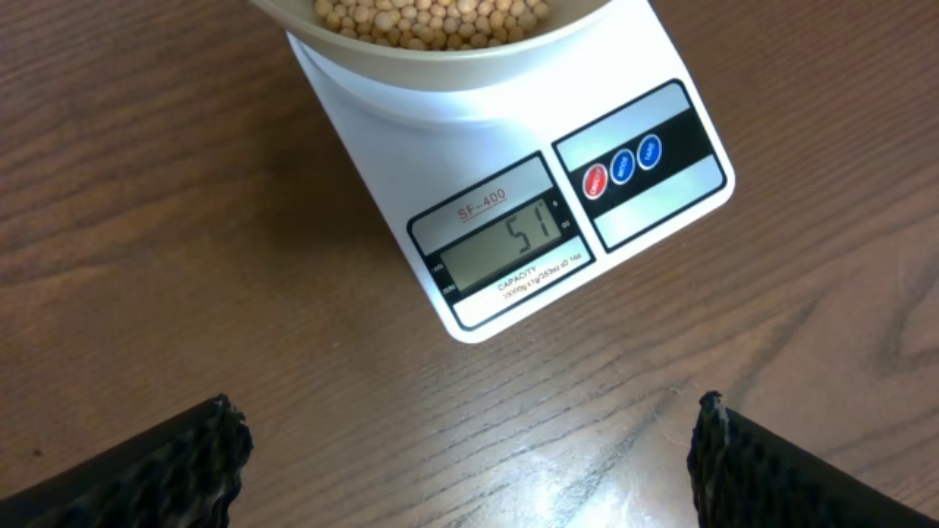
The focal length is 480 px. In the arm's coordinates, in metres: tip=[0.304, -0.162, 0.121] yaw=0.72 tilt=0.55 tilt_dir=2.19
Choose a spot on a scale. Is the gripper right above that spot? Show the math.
Scale: pixel (536, 173)
Going straight down, the gripper lands at: (453, 364)
Error right in the image ≈ 0.036 m
Error up in the image ≈ 0.085 m
Image right, in the arm's axes = (cos(yaw), sin(yaw)) = (cos(0.72), sin(0.72)) = (0.752, 0.659)
Image up, in the arm's axes = (-sin(yaw), cos(yaw)) = (-0.659, 0.752)
Move = error right · image right + error up · image up = 0.036 · (0.752, 0.659) + 0.085 · (-0.659, 0.752) = (-0.029, 0.088) m
New position = tip + move = (0.304, -0.162) + (-0.029, 0.088) = (0.275, -0.074) m
Distance to move = √((-0.029)² + 0.088²) = 0.093 m
Lined up (within 0.02 m)? 0.093 ≥ 0.02, so no
